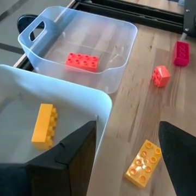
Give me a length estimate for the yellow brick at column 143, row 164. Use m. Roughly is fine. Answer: 0.07
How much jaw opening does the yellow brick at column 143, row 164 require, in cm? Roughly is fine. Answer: 3
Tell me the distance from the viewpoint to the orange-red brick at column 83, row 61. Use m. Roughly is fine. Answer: 0.35
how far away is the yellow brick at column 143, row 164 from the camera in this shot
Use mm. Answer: 257
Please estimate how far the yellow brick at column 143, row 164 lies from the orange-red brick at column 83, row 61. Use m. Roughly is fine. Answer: 0.22
